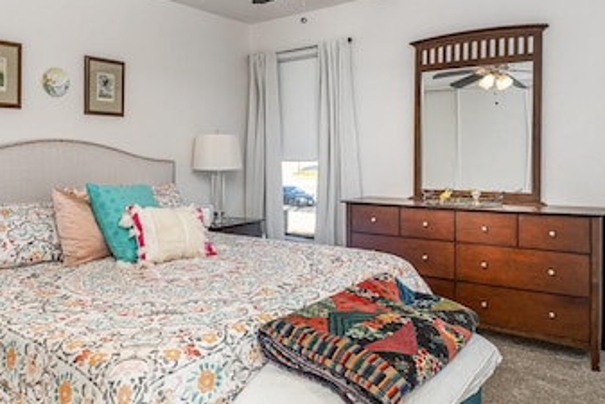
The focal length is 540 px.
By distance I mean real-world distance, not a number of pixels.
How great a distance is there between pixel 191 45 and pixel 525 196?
9.66 feet

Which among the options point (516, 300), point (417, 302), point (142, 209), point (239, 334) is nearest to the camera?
point (239, 334)

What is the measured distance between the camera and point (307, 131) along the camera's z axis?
16.1 ft

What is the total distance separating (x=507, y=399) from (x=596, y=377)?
67 cm

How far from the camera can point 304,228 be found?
501 cm

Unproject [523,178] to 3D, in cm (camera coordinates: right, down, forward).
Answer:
(156, -18, 389)

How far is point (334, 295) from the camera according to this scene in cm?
232

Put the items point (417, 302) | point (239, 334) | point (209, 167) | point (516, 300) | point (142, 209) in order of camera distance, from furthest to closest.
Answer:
point (209, 167) > point (516, 300) > point (142, 209) > point (417, 302) > point (239, 334)

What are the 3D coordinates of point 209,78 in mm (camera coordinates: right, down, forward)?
(-857, -1133, 4770)

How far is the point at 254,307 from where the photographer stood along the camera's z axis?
2.08 m

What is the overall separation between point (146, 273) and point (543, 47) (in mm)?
3033

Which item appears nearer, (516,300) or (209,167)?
(516,300)

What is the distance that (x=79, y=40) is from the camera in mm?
3696

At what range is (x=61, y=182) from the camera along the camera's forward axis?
140 inches

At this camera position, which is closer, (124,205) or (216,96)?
(124,205)

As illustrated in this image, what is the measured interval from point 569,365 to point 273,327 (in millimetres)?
2269

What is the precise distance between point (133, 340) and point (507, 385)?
86.4 inches

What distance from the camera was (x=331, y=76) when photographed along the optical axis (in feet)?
15.1

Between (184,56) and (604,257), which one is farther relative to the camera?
(184,56)

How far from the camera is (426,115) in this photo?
4249 millimetres

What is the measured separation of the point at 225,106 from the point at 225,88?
0.55 feet

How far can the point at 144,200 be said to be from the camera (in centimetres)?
322

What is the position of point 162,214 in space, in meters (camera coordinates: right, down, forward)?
(-0.79, 0.06, 3.00)
